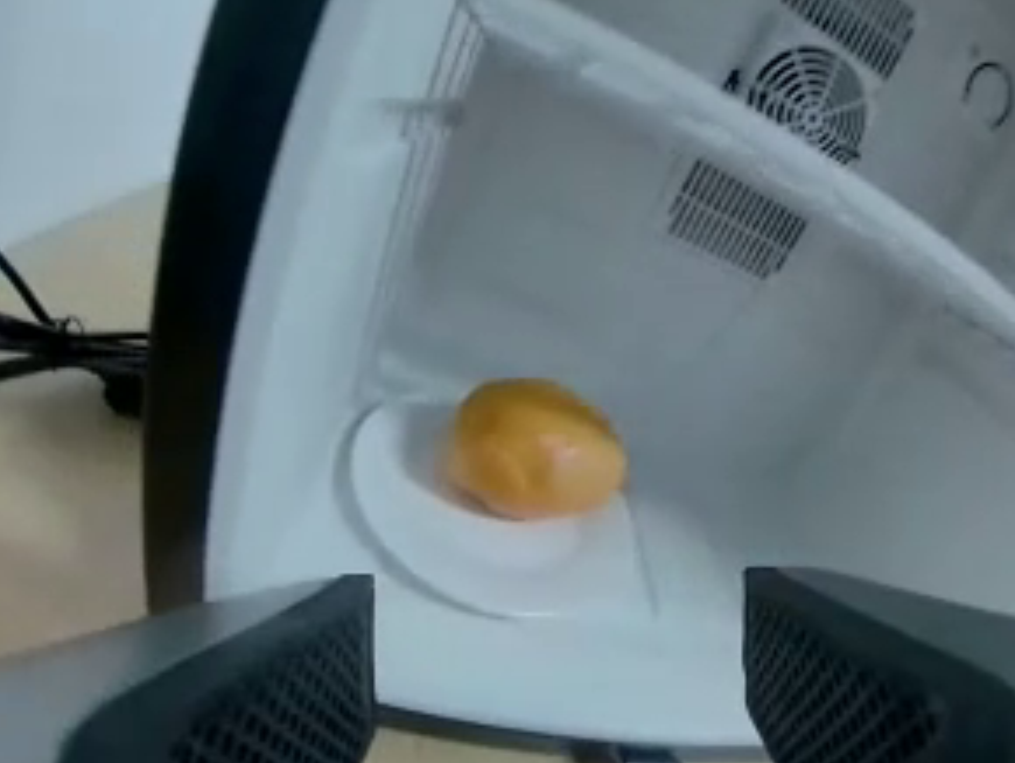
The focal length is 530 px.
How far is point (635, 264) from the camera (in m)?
0.307
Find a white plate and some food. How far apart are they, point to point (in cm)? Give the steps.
White plate: at (572, 568), depth ≈ 24.9 cm
Food: at (533, 449), depth ≈ 23.6 cm
Difference in the image plane ≈ 6.8 cm
Depth difference = 24.9 - 23.6 = 1.3 cm
Total distance = √(difference in the image plane² + depth difference²) = √(6.8² + 1.3²) = 6.9 cm
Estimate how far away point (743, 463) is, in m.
0.369
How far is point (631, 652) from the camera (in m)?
0.217
